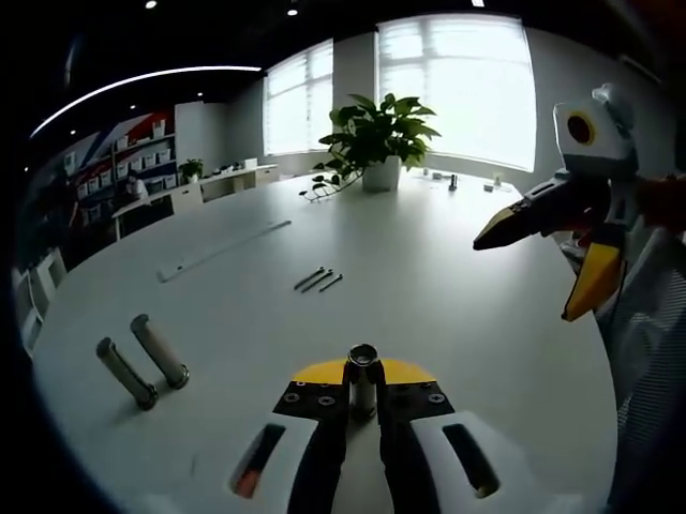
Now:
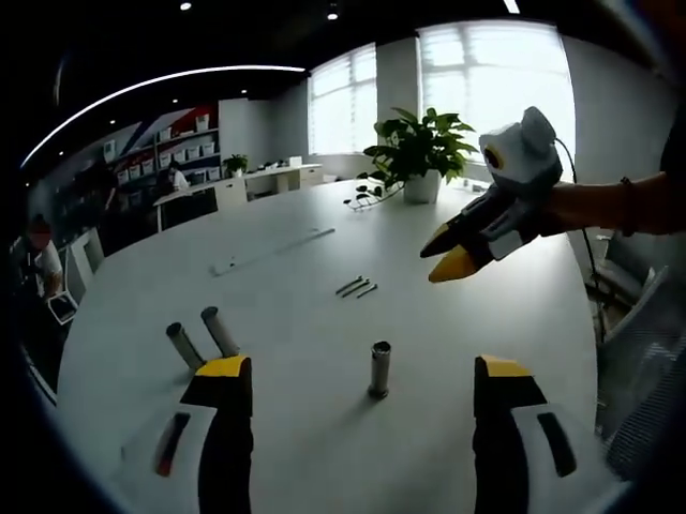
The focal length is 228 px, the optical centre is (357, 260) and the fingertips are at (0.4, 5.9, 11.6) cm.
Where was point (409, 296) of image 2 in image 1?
[378, 285]
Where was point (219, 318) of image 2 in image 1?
[151, 328]
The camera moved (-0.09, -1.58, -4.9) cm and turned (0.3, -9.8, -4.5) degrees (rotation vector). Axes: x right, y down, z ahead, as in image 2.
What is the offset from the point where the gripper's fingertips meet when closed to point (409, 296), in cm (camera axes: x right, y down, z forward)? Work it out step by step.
In image 1: (378, 285)
Lens distortion: too large to triangulate
Depth ≈ 30.8 cm
Right of the camera ≈ 7.3 cm
Down from the camera ≈ 4.9 cm
Offset = (right, down, depth) - fingertips = (7.3, 4.9, 30.8) - (0.4, 5.9, 11.6) = (6.9, -1.0, 19.2) cm
Is that point where the fingertips would close? no
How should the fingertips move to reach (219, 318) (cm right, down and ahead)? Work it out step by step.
In image 1: (151, 328)
Lens distortion: too large to triangulate
Depth ≈ 18.0 cm
Right of the camera ≈ -13.0 cm
Down from the camera ≈ 5.4 cm
Offset = (right, down, depth) - fingertips = (-13.0, 5.4, 18.0) - (0.4, 5.9, 11.6) = (-13.4, -0.5, 6.4) cm
Is that point where the fingertips would close? no
